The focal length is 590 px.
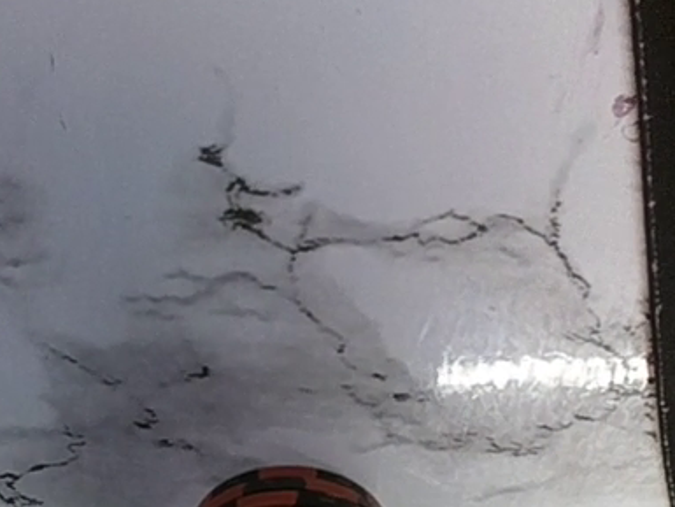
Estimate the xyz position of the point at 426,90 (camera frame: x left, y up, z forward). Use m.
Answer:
(-0.013, 0.023, 0.082)

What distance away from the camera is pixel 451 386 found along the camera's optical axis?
96mm

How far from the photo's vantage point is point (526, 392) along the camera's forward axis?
97mm

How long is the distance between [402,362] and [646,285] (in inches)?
1.76

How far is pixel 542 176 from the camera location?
0.284 feet

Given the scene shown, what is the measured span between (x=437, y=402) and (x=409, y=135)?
4.4 centimetres

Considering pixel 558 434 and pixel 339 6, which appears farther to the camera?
pixel 558 434

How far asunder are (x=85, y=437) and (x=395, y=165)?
7.1cm

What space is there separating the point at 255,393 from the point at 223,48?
0.178ft

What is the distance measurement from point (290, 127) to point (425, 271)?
0.097ft

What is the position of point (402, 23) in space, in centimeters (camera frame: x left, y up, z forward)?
(-0.9, 3.2, 7.9)

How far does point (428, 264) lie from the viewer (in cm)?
9.0

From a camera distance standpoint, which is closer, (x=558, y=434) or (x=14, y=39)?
(x=14, y=39)

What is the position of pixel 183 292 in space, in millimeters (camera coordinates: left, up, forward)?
(24, -6, 89)

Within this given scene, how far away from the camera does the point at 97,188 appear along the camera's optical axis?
0.272ft

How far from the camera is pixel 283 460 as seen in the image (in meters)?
0.099

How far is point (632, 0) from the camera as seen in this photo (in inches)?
3.09

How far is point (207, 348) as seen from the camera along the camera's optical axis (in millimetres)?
92

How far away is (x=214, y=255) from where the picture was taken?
0.087 metres
